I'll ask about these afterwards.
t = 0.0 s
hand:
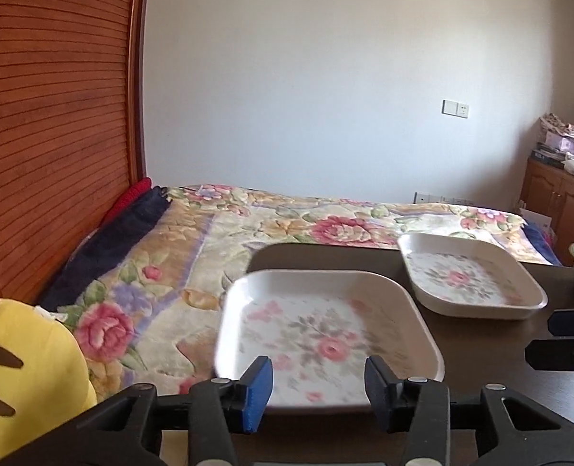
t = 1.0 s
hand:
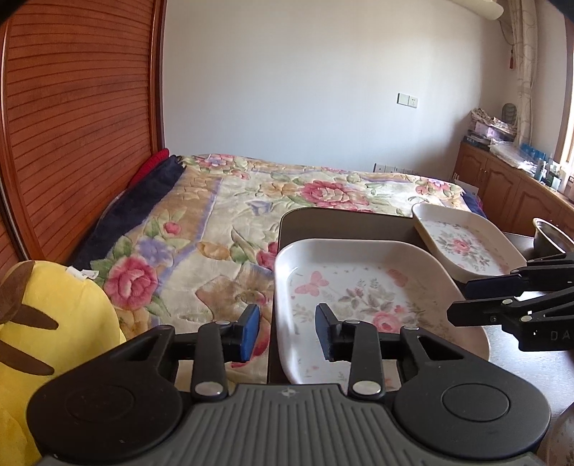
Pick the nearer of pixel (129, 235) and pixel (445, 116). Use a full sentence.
Between pixel (445, 116) and pixel (129, 235), the nearer to the camera turns out to be pixel (129, 235).

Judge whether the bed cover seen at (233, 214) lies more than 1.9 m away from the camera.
Nope

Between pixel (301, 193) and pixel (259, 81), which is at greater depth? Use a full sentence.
Ranking pixel (301, 193) and pixel (259, 81) by depth, the farther comes out as pixel (259, 81).

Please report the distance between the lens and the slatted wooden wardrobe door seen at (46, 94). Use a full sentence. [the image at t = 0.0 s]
The camera sees the slatted wooden wardrobe door seen at (46, 94) at a depth of 0.61 m.

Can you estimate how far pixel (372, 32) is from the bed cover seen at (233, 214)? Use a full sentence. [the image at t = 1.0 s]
A straight line from the bed cover seen at (233, 214) to pixel (372, 32) would be 1.76 m long.

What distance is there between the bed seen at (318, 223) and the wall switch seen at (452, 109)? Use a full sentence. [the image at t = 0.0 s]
From the bed seen at (318, 223) to the wall switch seen at (452, 109) it is 1.36 m.

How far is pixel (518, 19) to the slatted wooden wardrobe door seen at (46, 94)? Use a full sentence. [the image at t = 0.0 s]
Pixel (518, 19) and the slatted wooden wardrobe door seen at (46, 94) sit about 2.45 m from each other.

